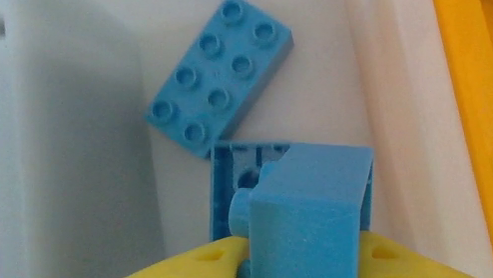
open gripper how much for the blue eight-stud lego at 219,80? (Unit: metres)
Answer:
0.033
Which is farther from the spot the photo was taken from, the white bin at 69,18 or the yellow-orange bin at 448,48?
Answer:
white bin
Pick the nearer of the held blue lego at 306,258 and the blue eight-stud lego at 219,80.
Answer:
held blue lego
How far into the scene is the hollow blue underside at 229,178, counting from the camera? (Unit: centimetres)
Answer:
15.2
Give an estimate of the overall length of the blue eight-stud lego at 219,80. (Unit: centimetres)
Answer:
6.3
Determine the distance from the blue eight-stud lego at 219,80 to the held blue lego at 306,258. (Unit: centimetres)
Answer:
10.5
